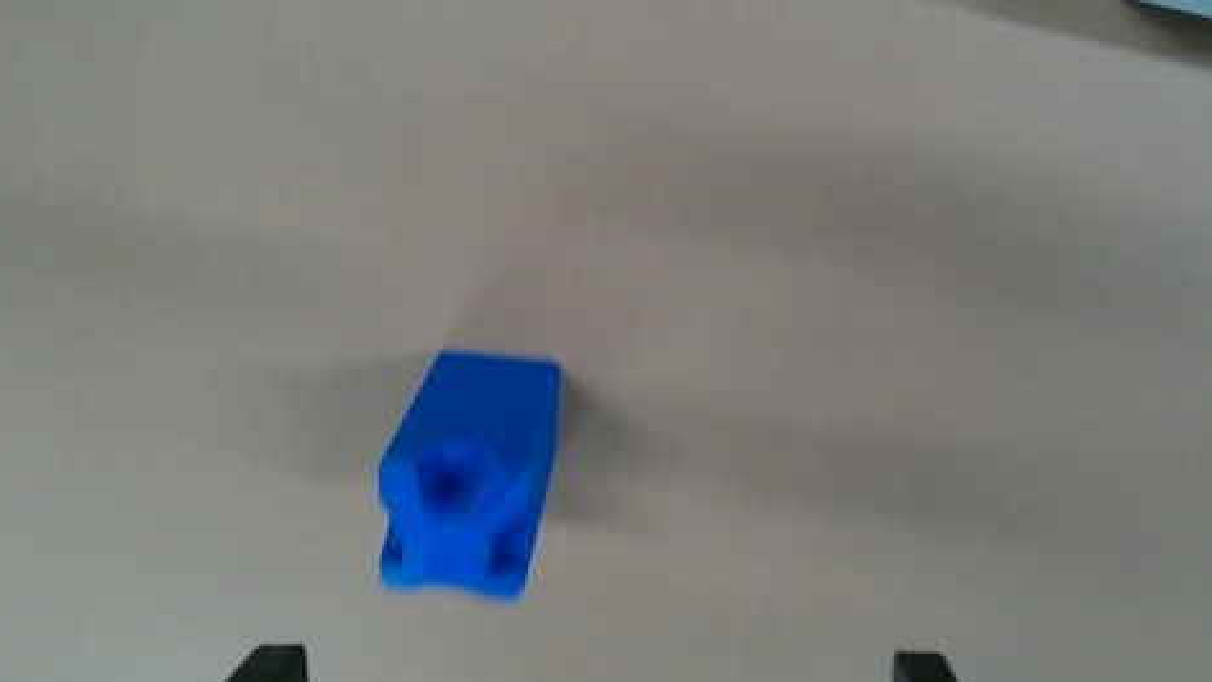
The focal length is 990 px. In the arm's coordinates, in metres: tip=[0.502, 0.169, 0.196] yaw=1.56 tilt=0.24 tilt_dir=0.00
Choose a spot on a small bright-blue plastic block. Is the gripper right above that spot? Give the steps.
Small bright-blue plastic block: pixel (467, 462)
Spot straight below the gripper: (650, 249)
Offset right in the image ≈ -0.057 m
Offset up in the image ≈ -0.047 m
Image right, in the arm's axes = (cos(yaw), sin(yaw)) = (cos(1.56), sin(1.56)) = (0.011, 1.000)
Image up, in the arm's axes = (-sin(yaw), cos(yaw)) = (-1.000, 0.011)
Move = offset right × image right + offset up × image up = -0.057 × (0.011, 1.000) + (-0.047) × (-1.000, 0.011) = (0.046, -0.058) m
Target = tip + move = (0.502, 0.169) + (0.046, -0.058) = (0.548, 0.111) m
Length of the move = √(0.046² + (-0.058)²) = 0.074 m
Lined up (within 0.02 m)? 0.074 ≥ 0.02, so no
